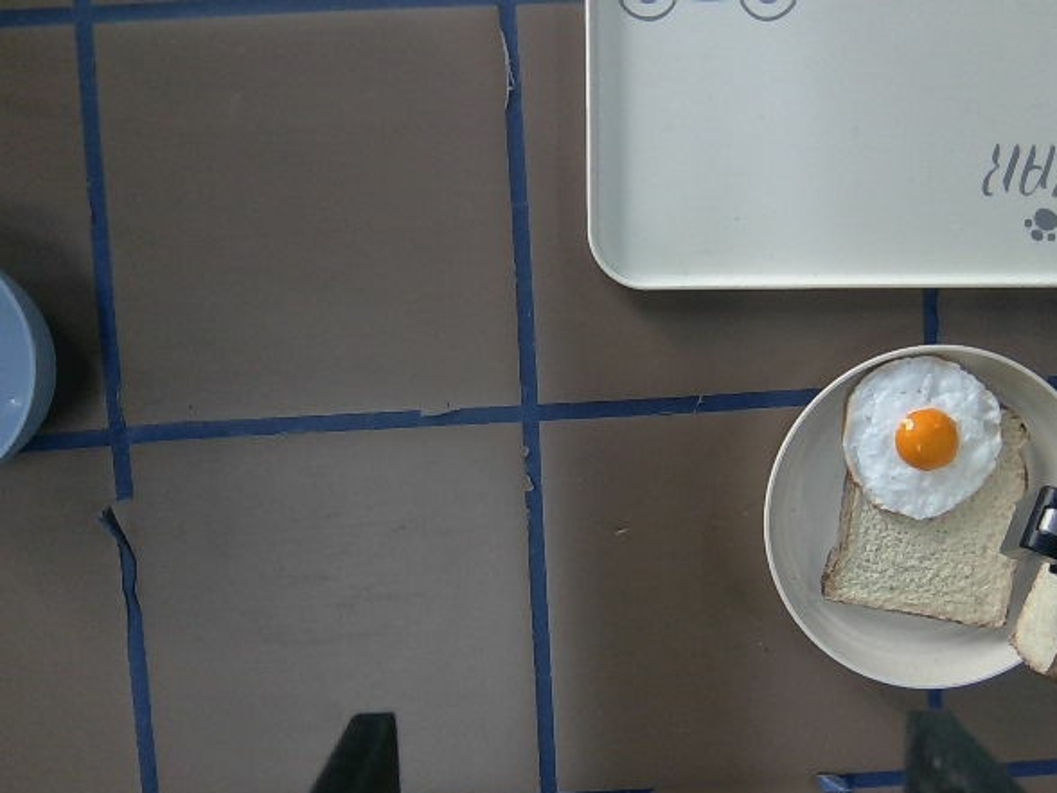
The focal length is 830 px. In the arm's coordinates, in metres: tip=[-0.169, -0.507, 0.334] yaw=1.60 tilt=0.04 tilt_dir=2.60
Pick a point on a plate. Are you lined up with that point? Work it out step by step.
Plate: at (892, 648)
Where the gripper would land: (588, 492)
Error right in the picture: about 0.181 m
Error up in the picture: about -0.095 m
Picture right, in the arm's axes = (cos(yaw), sin(yaw)) = (cos(1.60), sin(1.60)) = (-0.029, 1.000)
Picture up, in the arm's axes = (-sin(yaw), cos(yaw)) = (-1.000, -0.029)
Move = error right * picture right + error up * picture up = 0.181 * (-0.029, 1.000) + (-0.095) * (-1.000, -0.029) = (0.090, 0.184) m
Goal = tip + move = (-0.169, -0.507) + (0.090, 0.184) = (-0.079, -0.323) m
Distance to move = sqrt(0.090^2 + 0.184^2) = 0.205 m
Lined up (within 0.02 m)? 0.205 >= 0.02, so no
